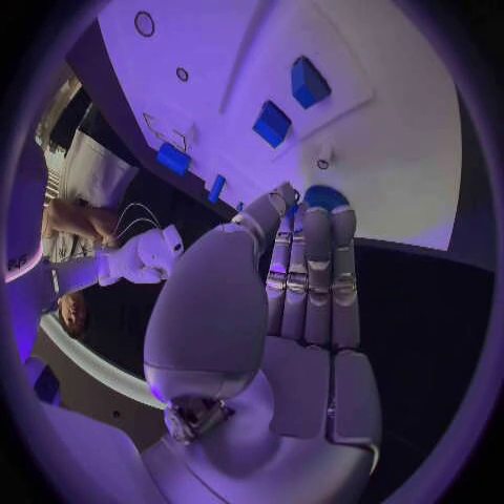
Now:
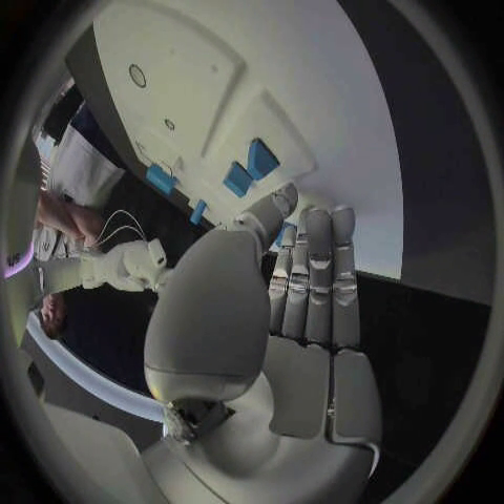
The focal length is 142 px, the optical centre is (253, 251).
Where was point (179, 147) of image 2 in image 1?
[193, 107]
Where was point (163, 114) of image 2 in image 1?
[174, 64]
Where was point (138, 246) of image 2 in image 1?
[152, 235]
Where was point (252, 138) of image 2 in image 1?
[294, 58]
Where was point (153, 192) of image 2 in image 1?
[167, 183]
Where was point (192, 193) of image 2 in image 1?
[209, 169]
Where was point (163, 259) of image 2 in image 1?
[180, 246]
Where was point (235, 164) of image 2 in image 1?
[268, 104]
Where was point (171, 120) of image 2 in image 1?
[184, 68]
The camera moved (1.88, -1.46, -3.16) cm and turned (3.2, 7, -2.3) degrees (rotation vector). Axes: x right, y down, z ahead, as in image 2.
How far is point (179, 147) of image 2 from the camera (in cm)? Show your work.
Match in image 1: (193, 107)
Lens distortion: too large to triangulate
Estimated depth ≈ 13.6 cm
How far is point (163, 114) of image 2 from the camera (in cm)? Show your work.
Match in image 1: (174, 64)
Lens distortion: too large to triangulate
Estimated depth ≈ 9.2 cm
